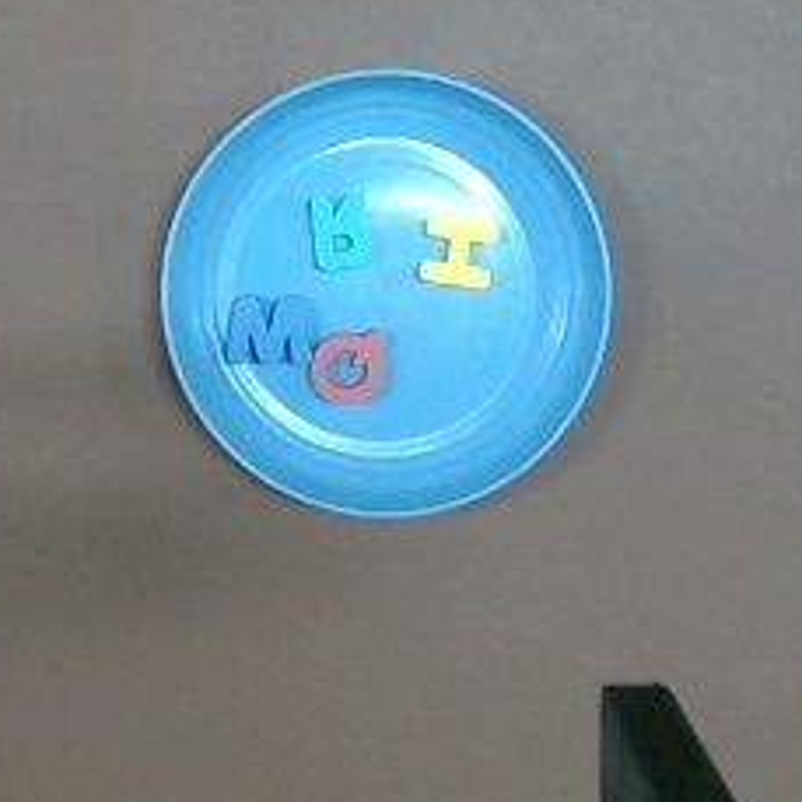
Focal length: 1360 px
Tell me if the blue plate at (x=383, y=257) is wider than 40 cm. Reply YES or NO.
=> NO
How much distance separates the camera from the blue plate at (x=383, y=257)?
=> I'd estimate 61.6 cm.
